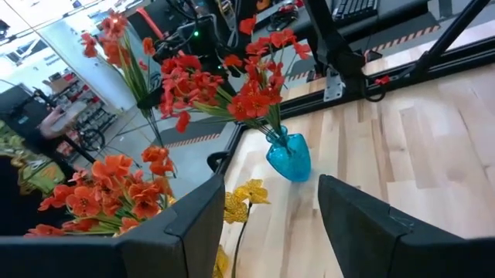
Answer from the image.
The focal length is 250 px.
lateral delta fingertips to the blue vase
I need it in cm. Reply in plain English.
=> Approximately 6.5cm to the right.
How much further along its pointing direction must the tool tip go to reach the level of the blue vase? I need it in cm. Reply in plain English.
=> Approx. 36.7cm.
